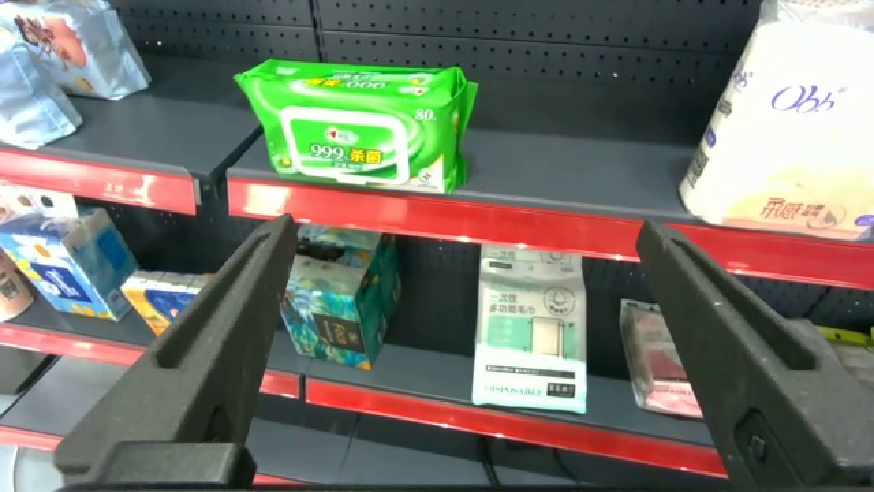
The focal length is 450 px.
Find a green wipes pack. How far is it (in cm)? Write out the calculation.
Location: (365, 123)
Edges: (352, 185), (357, 65)
Size in the image = √((357 - 352)² + (185 - 65)²) = 120 px
True size ≈ 10.7 cm
Distance = focal length × true size / size in the image = 450 × 10.7 / 120 = 40.1 cm
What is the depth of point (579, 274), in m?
0.706
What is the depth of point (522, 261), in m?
0.722
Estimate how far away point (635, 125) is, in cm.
53.1
